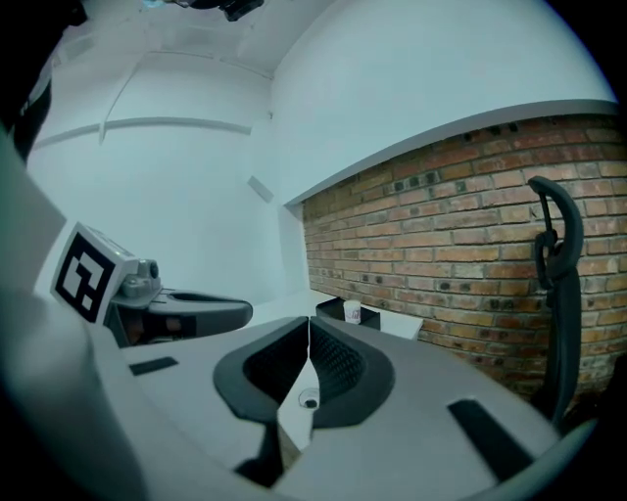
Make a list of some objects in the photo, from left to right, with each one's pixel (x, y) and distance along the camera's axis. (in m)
black tray: [333, 308], 0.610 m
white paper cup: [352, 308], 0.446 m

